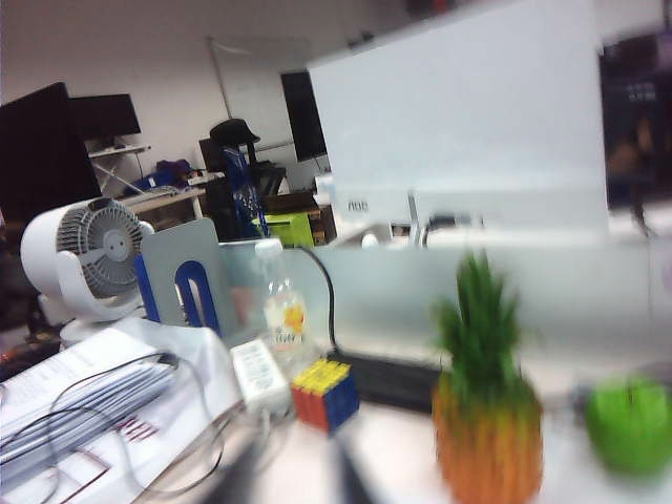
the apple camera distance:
16 in
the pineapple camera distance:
16 in
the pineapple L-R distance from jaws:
right by 5 in
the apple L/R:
right
